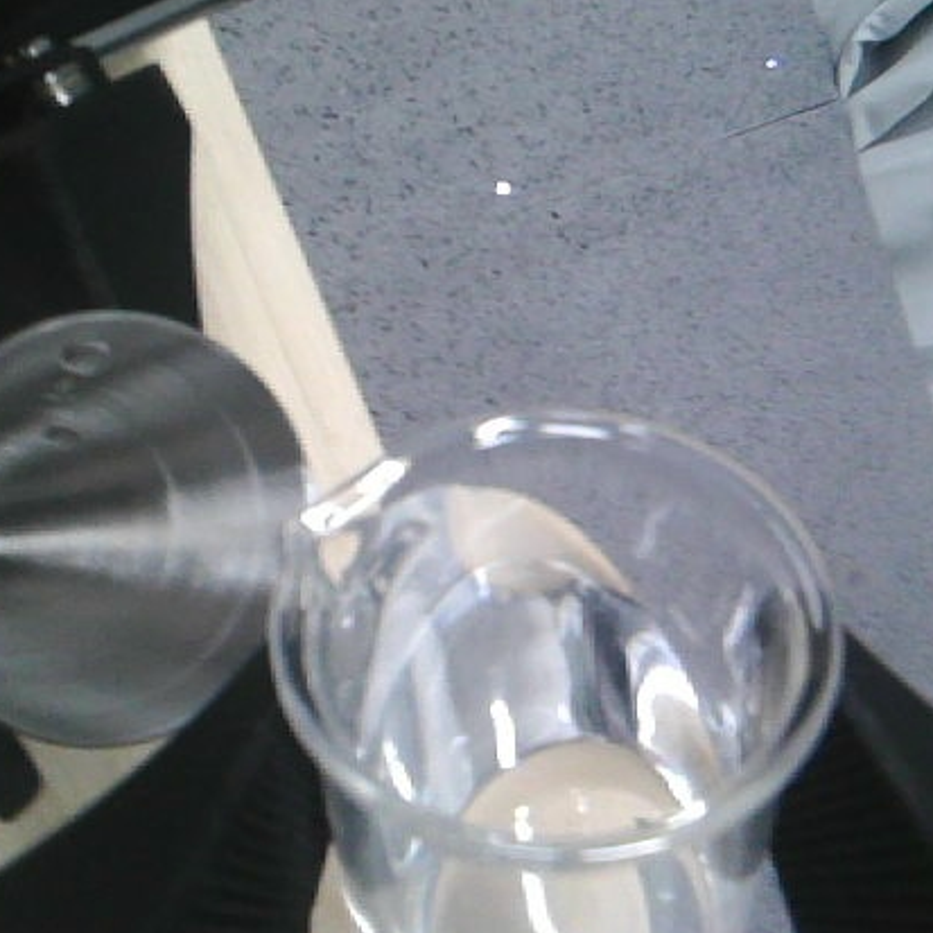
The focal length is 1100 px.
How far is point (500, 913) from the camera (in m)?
0.102
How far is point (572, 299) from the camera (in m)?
0.397
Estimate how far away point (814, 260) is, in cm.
50.6
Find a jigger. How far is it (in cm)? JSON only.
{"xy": [82, 525], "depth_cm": 13.5}
